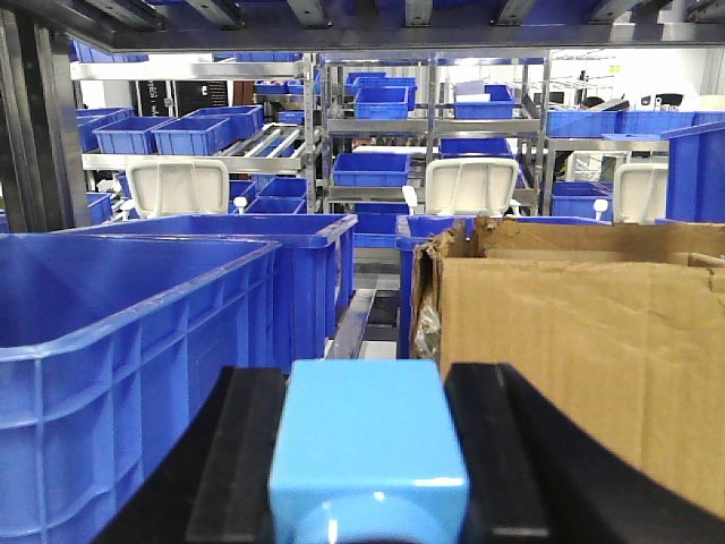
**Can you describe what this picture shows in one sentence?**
A gripper with a light blue object at the bottom of the view faces large blue bins and an open cardboard box, with metal shelves of blue containers and white chairs behind them.

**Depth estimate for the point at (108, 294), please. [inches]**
I'd say 25.1 in.

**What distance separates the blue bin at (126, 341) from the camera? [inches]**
The blue bin at (126, 341) sits about 10.8 in away.

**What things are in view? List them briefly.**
Blue bins, cardboard box, metal shelves, white chairs, light blue object, black gripper parts

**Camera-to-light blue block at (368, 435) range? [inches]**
I'd estimate 3.5 in.

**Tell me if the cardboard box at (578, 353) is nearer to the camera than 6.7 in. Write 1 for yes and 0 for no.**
0

